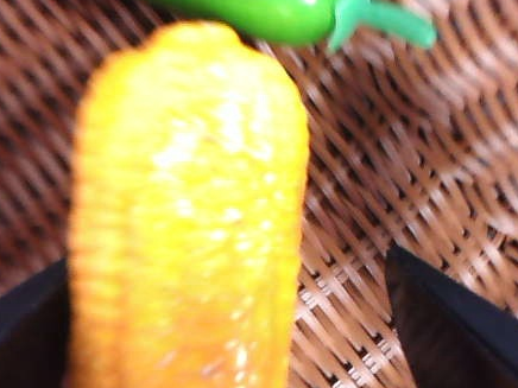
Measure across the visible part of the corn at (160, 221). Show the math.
Actual span ≈ 4.5 cm
Endpoints: (70, 216), (301, 230)
Span in pixels = √((301 − 70)² + (230 − 216)²) = 231 px
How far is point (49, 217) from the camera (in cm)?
14.6
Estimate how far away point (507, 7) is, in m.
0.112
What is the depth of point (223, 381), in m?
0.094
